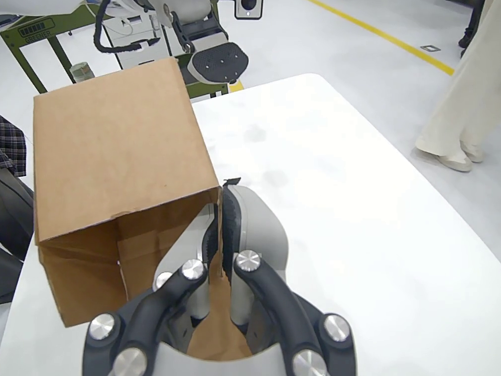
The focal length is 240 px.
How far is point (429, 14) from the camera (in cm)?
203.0
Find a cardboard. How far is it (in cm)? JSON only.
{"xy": [124, 171], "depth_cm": 11.1}
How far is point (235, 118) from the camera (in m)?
0.48
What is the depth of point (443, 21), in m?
1.91
